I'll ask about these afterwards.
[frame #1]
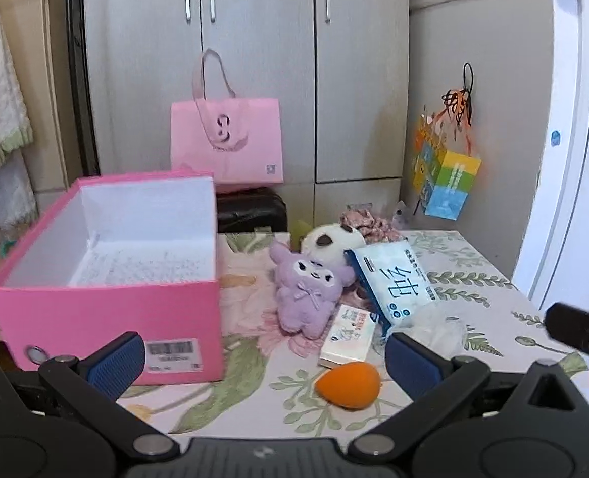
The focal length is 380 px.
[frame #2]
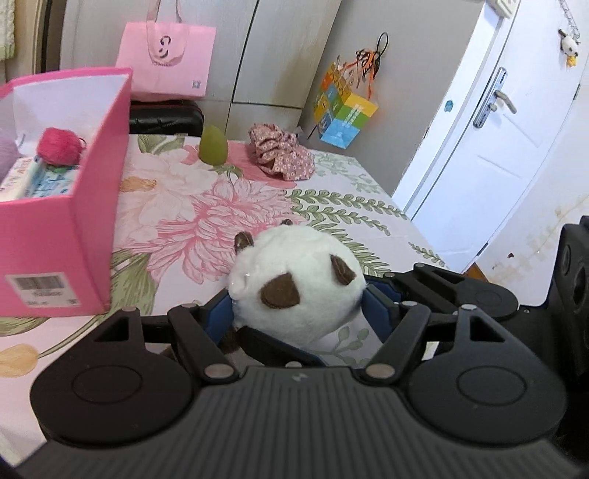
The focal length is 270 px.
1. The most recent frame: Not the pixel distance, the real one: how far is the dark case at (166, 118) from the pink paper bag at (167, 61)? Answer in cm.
Approx. 19.2 cm.
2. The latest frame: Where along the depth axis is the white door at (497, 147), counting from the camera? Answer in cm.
Approx. 77.3 cm.
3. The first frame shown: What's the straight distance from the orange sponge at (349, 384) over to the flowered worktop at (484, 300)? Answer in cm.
Approx. 25.6 cm.
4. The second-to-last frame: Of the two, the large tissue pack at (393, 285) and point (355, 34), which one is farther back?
Point (355, 34).
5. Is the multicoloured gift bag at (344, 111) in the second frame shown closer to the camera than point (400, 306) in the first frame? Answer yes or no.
No.
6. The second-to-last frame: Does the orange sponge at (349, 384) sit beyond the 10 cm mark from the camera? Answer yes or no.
Yes.
